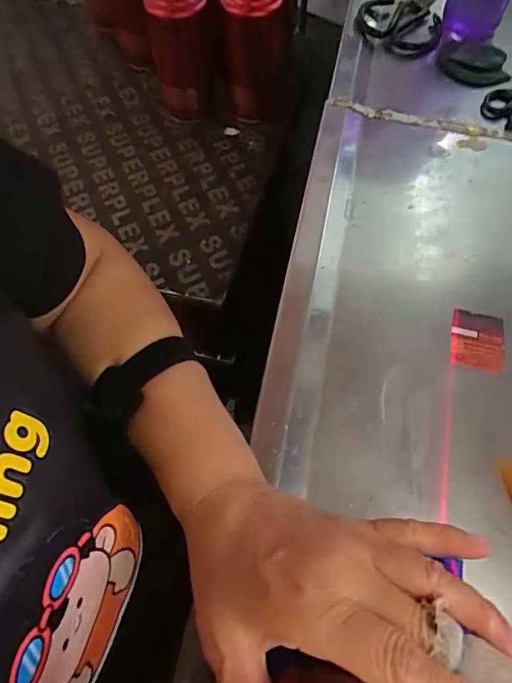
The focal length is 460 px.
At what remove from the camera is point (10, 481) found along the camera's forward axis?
0.196 m

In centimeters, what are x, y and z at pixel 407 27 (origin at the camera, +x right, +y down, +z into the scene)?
(17.8, -36.9, 53.5)

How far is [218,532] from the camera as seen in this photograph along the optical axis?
0.226 metres

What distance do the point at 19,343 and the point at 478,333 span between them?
32.8cm

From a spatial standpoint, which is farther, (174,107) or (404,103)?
(174,107)

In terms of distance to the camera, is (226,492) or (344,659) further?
(226,492)

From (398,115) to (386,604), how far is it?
44.9cm

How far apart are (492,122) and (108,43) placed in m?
0.605

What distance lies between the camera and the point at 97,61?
746mm

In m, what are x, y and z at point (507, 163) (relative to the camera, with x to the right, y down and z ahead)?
(0.252, -0.178, 0.462)

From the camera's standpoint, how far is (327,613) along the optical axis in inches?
7.48

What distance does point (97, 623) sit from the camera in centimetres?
25.3

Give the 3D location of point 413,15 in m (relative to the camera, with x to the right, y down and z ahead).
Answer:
(0.185, -0.385, 0.538)

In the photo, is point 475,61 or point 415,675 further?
point 475,61

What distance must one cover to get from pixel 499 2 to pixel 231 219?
38.3cm

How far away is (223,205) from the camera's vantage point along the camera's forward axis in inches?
24.82

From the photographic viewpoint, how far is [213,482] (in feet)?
0.824

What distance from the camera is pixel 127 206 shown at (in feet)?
2.055

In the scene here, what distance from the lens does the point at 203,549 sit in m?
0.224

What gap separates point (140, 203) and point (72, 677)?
20.93 inches

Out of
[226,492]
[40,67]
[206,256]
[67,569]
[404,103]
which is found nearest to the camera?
[67,569]

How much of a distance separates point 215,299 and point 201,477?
336 millimetres

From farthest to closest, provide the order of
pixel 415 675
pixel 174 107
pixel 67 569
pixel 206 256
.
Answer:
1. pixel 174 107
2. pixel 206 256
3. pixel 67 569
4. pixel 415 675
